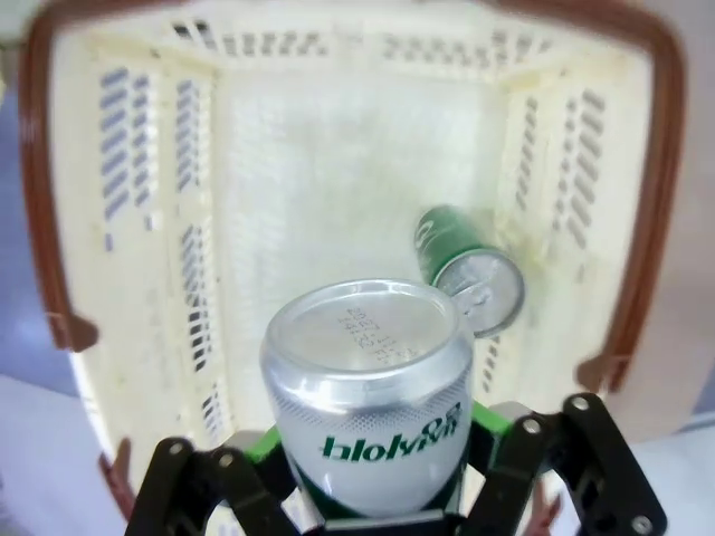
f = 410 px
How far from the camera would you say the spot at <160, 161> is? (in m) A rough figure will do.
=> ~0.23 metres
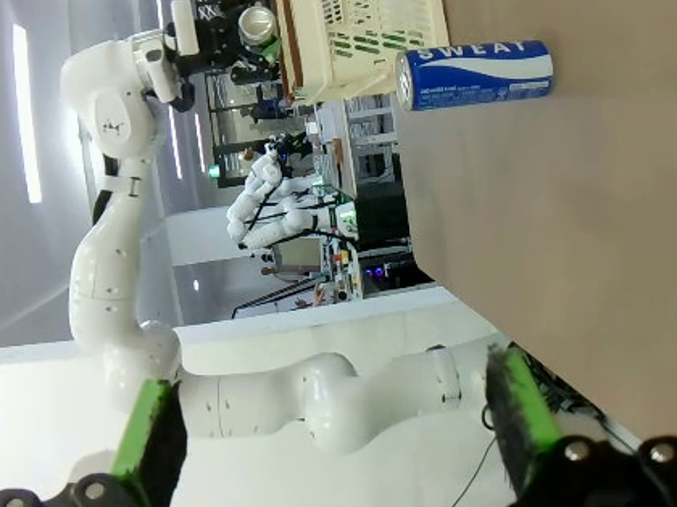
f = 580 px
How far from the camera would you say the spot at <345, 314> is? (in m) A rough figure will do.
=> ~1.89 metres
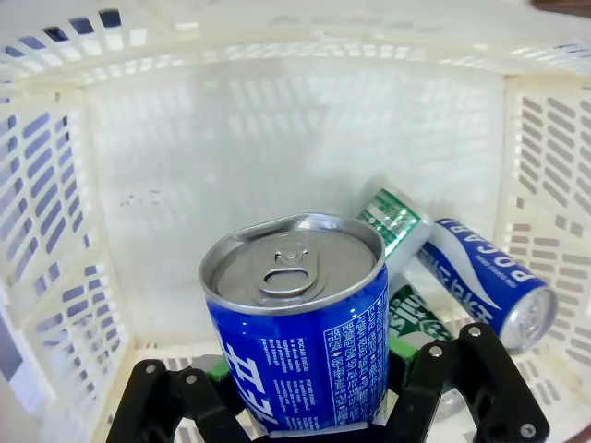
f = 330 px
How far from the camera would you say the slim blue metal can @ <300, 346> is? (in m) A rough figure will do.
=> ~0.08 metres
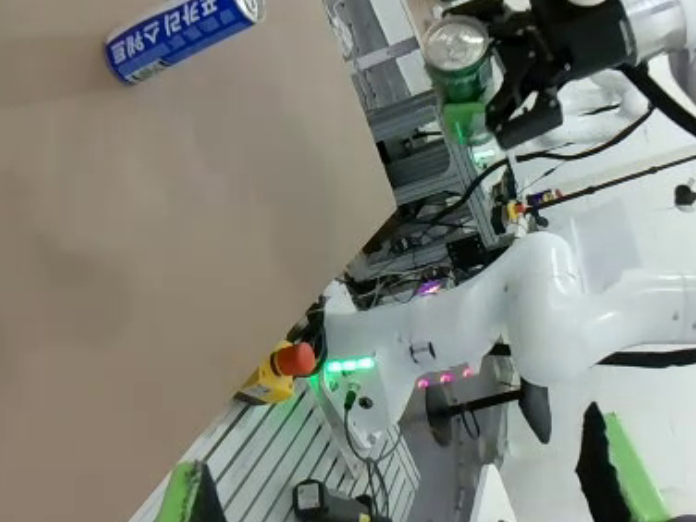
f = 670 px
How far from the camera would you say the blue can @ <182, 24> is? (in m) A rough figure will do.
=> ~0.49 metres
